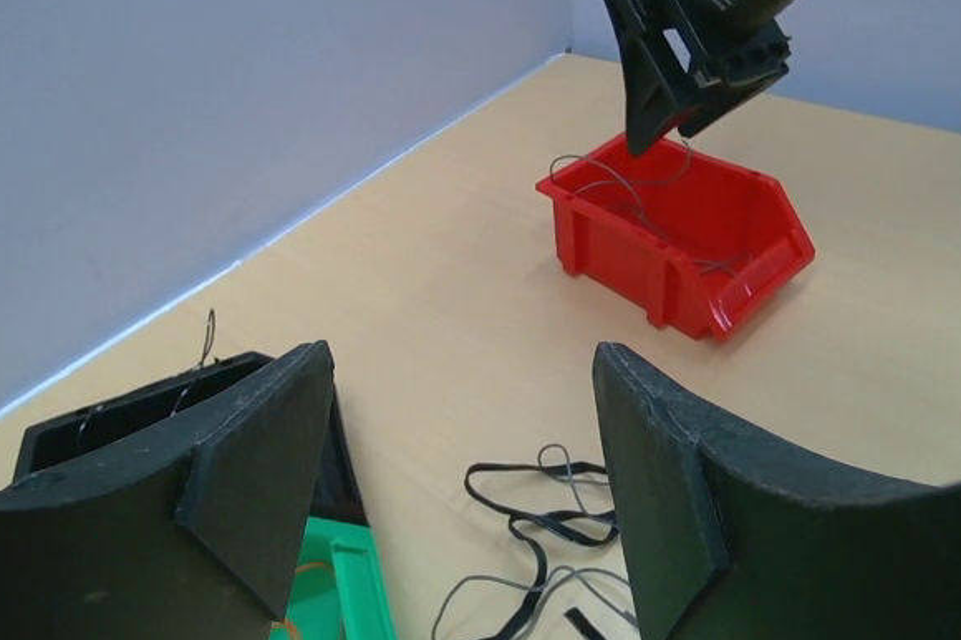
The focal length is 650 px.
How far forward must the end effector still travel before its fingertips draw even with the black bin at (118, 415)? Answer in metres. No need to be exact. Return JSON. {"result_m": 0.10}
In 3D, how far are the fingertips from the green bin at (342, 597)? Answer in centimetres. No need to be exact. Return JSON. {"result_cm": 23}
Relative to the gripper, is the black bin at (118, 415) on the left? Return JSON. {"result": true}
